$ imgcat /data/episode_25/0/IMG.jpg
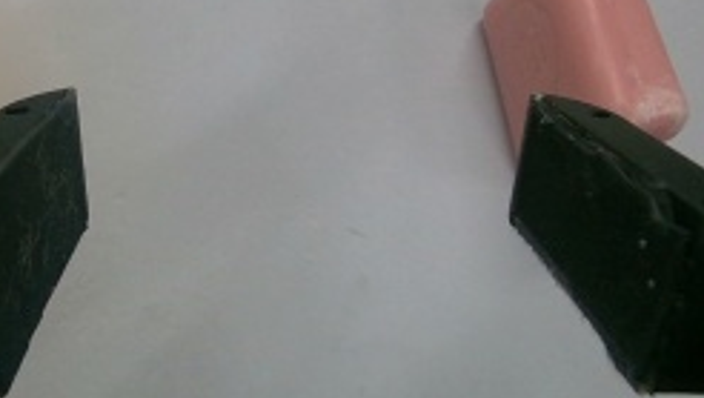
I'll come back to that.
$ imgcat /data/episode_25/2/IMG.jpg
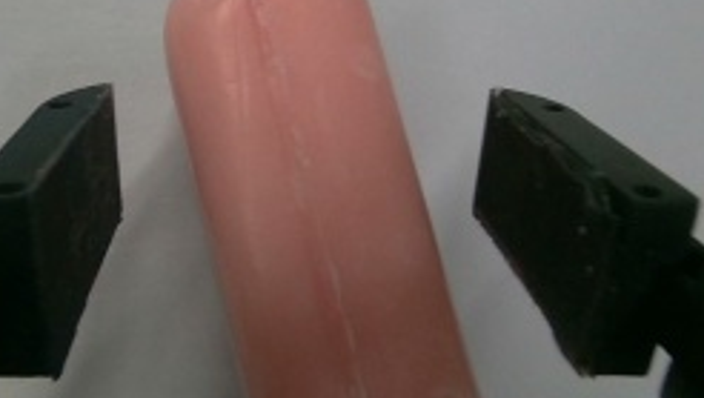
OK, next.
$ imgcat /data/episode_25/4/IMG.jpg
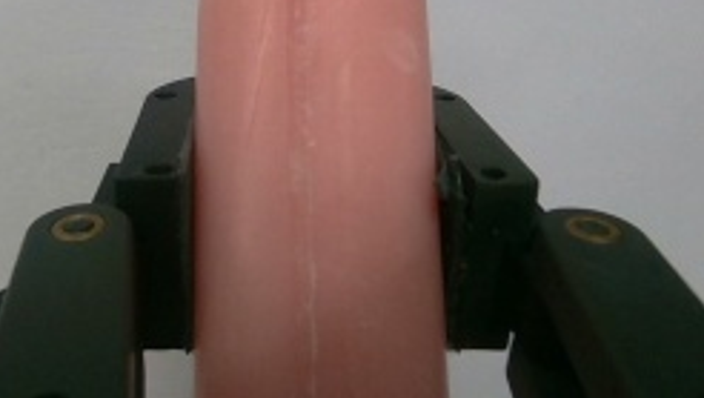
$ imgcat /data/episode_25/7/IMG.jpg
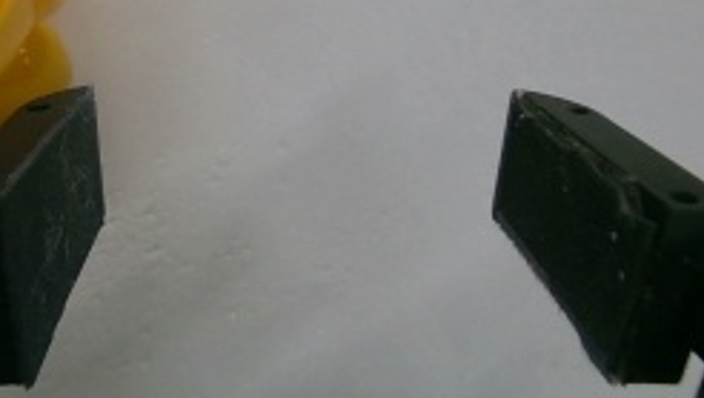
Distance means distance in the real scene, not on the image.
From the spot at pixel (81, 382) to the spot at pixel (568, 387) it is 0.11 m.
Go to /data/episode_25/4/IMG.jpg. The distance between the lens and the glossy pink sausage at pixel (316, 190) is 0.08 m.
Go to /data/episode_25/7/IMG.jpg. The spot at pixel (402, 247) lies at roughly 0.16 m from the camera.
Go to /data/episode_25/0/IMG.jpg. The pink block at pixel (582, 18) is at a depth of 0.20 m.
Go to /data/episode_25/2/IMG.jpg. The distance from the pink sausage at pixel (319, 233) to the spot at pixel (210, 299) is 0.06 m.
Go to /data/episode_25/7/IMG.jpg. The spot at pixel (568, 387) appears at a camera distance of 0.15 m.
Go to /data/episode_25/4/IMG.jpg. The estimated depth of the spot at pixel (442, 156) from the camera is 0.09 m.
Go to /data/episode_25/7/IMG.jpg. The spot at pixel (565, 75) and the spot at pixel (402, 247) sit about 0.08 m from each other.
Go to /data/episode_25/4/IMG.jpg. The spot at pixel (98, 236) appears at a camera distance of 0.07 m.
